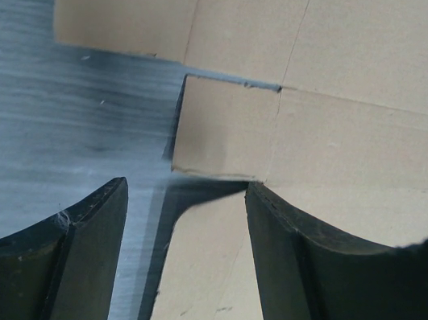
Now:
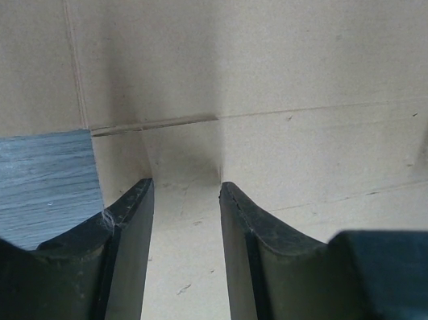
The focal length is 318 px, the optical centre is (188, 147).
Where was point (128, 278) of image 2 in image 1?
on the gripper
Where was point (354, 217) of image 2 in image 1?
[381, 214]
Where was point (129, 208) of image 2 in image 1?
on the gripper
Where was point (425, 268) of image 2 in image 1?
on the gripper
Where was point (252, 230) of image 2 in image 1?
on the gripper
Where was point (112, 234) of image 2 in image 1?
on the gripper
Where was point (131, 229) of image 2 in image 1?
on the gripper
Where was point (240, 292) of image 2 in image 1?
on the gripper
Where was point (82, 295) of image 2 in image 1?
on the gripper
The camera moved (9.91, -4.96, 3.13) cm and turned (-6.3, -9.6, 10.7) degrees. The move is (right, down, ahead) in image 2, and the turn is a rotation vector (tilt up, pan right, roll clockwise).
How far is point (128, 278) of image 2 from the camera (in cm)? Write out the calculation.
Match in image 1: it moves with the camera, so can't triangulate
Depth ≈ 9.0 cm
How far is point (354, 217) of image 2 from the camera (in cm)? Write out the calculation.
Match in image 1: (381, 214)
Lens distortion: small
Without the rotation = (381, 214) rotated by (6.3, 9.6, -10.7) degrees = (467, 138)
Parallax in x = 467 - 354 = 113 px
Pixels from centre = 467 - 188 = 279 px
Depth = (focal length × move right - pixels from centre × move ahead) / parallax = (318 × 9.91 - 279 × 3.13) / 113 = (3151.38 - 873.27) / 113 = 2278.11 / 113 = 20.2 cm
